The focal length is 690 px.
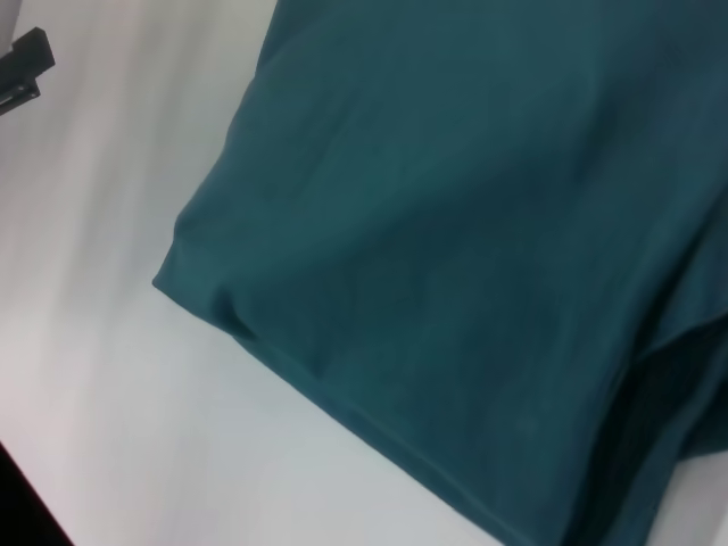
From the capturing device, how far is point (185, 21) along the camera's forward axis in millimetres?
464

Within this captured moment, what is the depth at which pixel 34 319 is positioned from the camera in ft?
1.849

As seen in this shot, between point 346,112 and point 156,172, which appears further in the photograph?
point 156,172

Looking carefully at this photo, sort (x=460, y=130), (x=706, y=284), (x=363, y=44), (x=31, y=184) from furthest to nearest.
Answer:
(x=31, y=184) > (x=363, y=44) > (x=460, y=130) > (x=706, y=284)

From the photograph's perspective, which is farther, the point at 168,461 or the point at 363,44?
the point at 168,461

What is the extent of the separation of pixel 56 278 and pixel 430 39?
1.225 ft

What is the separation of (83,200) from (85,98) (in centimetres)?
8.5

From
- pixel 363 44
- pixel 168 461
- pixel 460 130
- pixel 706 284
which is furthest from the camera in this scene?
pixel 168 461

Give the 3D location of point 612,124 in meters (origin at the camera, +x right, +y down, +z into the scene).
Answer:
(0.089, -0.056, 0.255)

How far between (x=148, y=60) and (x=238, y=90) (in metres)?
0.117

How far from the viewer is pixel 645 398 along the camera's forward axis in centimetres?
23.2

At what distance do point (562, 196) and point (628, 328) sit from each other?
59 mm

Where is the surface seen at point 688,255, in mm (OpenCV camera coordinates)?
(105, -7, 229)

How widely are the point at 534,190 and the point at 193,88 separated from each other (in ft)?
0.868

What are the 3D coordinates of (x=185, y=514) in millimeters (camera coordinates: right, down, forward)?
(-106, 138, 401)

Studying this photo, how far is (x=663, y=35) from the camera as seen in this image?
0.811 feet

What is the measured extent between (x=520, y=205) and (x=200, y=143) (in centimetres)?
23.6

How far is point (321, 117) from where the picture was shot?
14.09 inches

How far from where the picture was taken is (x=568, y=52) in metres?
0.270

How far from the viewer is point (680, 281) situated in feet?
0.754

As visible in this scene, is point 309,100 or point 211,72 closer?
point 309,100

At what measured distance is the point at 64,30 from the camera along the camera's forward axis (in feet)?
1.943

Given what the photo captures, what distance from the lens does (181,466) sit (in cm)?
40.9
